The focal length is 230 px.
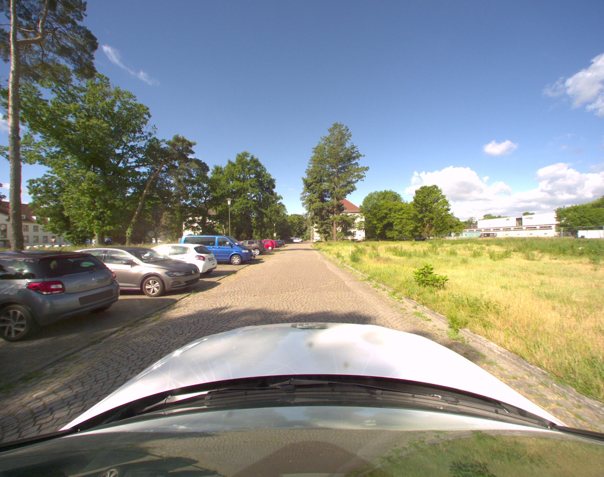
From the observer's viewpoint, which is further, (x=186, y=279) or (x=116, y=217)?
(x=116, y=217)

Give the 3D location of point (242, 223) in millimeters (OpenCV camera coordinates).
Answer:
(-17290, -3676, 61183)

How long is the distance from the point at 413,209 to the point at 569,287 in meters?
41.3

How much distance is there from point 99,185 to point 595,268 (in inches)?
2098

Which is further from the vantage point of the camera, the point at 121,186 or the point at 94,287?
the point at 121,186

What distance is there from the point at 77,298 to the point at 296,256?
1685 cm

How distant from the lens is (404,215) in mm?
50560

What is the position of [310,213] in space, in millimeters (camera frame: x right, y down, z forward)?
(1072, -6344, 60962)

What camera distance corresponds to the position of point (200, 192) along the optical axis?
175ft

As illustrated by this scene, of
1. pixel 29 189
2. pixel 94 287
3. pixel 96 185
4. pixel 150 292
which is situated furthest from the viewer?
pixel 29 189

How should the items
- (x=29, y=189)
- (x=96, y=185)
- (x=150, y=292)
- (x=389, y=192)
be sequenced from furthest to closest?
1. (x=389, y=192)
2. (x=29, y=189)
3. (x=96, y=185)
4. (x=150, y=292)

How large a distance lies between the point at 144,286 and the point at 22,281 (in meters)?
2.85

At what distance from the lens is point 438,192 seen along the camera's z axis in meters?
44.0

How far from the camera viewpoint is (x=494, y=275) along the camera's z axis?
7.95 m

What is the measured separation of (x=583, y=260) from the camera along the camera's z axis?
36.1 ft

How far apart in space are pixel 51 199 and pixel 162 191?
30378mm

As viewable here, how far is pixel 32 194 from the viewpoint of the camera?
153 feet

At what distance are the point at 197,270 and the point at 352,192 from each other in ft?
183

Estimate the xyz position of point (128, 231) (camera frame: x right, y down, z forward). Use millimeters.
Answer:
(-28004, -845, 35500)

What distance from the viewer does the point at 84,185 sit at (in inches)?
1202

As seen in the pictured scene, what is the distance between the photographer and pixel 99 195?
3655 centimetres

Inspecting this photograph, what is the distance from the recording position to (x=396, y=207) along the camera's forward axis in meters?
56.6

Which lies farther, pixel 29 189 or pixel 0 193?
pixel 29 189
